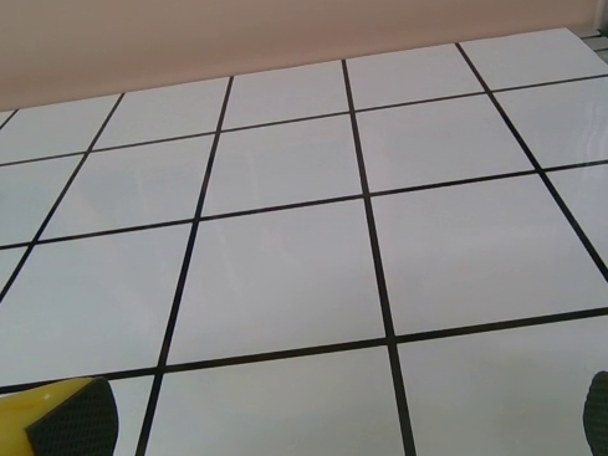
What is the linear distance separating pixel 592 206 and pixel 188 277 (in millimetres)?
211

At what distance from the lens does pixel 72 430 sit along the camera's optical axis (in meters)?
0.083

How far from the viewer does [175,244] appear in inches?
10.98

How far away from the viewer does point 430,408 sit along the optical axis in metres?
0.180

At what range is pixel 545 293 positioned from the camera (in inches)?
8.19

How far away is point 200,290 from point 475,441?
14.4 cm

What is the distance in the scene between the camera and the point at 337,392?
0.192 metres

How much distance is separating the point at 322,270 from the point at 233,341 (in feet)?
0.180

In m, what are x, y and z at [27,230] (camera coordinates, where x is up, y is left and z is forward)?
(-0.001, 0.170, 0.314)

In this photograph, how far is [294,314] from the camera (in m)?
0.225

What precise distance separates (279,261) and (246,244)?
0.025 meters

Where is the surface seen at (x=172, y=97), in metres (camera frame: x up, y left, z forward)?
(0.112, 0.112, 0.427)

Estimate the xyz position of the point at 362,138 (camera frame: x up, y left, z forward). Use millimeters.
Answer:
(60, -39, 327)

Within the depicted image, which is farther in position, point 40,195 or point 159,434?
point 40,195

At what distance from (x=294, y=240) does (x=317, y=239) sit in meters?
0.013

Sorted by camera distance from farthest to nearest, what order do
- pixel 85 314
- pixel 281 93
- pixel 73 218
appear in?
pixel 281 93, pixel 73 218, pixel 85 314

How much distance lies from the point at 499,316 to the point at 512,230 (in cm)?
5.6

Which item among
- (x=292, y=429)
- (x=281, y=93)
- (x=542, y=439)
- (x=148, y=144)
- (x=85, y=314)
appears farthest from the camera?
(x=281, y=93)

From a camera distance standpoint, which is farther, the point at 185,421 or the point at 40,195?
the point at 40,195

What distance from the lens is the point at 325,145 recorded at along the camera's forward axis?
32.8cm

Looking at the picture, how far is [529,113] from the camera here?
1.038 feet

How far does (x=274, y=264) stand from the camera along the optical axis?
9.95 inches

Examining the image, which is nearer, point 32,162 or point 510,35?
point 32,162
